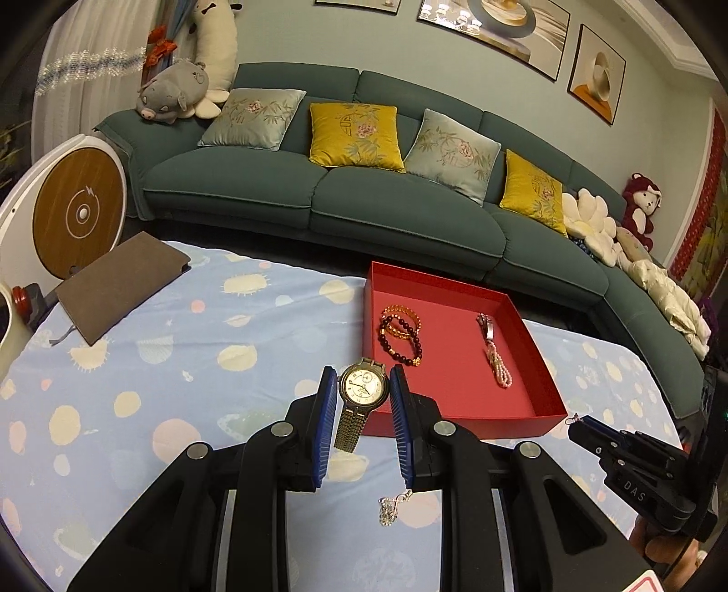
Operator: what depth is the spot at pixel column 257, row 460 at
Robot: About 0.060 meters.
Operator: Looking at this photo, what's the depth of the spot at pixel column 396, row 361?
Robot: 0.329 meters from the camera.
Operator: Please compare the spot at pixel column 336, row 504 and the spot at pixel column 445, row 136 and say which is nearer to the camera.
Robot: Closer: the spot at pixel column 336, row 504
Operator: Give me the range from the camera to the spot at pixel column 393, row 313.
Robot: It's about 0.397 meters away.
Operator: Estimate how far the spot at pixel column 591, row 253 lies from the spot at pixel column 514, row 119 in the physical scene.
Robot: About 0.898 meters.
